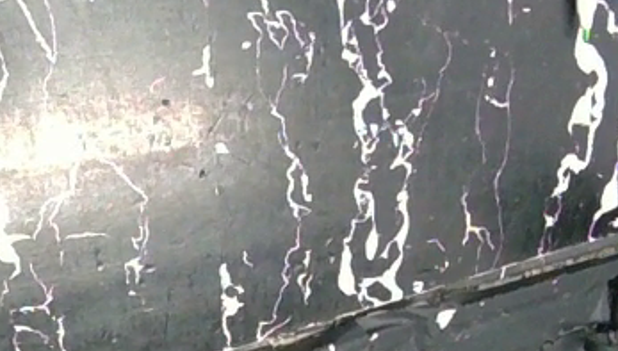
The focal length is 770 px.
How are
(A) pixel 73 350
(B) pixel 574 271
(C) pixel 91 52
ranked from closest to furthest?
(C) pixel 91 52
(A) pixel 73 350
(B) pixel 574 271

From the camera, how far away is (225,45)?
1.046 feet

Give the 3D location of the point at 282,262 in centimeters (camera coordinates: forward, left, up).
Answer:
(36.1, 1.3, -4.1)

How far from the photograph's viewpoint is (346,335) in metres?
0.399

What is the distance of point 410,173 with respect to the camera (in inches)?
15.33

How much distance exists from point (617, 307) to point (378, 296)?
0.602 feet

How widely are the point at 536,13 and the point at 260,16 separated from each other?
15.1 cm

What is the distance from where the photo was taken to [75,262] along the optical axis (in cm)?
30.3

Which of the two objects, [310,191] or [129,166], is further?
[310,191]

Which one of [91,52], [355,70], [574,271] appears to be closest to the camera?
[91,52]

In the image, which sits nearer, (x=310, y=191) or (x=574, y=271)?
(x=310, y=191)

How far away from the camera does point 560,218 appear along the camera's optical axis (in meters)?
0.458

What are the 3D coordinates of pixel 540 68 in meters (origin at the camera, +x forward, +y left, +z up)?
(0.418, -0.111, 0.051)

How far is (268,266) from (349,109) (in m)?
0.079

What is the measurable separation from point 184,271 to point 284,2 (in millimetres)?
119

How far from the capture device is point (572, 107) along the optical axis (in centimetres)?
43.9

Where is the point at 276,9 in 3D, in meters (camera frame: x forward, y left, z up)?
(0.328, 0.015, 0.067)

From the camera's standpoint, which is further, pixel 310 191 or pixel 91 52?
pixel 310 191

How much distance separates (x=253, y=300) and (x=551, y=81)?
0.190 meters

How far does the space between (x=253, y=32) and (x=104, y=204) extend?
9.2 cm

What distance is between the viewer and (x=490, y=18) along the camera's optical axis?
1.285 ft

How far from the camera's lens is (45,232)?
0.293 meters

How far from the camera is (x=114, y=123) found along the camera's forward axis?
0.983 ft
